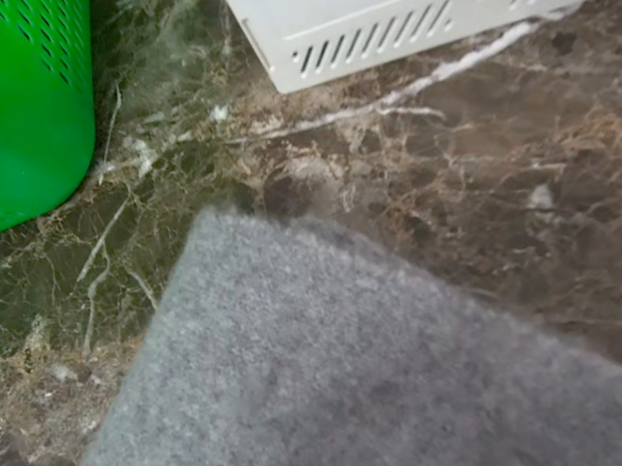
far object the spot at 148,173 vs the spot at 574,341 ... The spot at 148,173
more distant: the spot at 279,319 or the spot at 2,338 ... The spot at 2,338
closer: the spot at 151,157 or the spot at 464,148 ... The spot at 464,148
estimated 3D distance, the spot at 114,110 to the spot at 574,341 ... 229 mm
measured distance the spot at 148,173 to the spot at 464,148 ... 142 mm
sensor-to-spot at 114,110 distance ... 241 mm
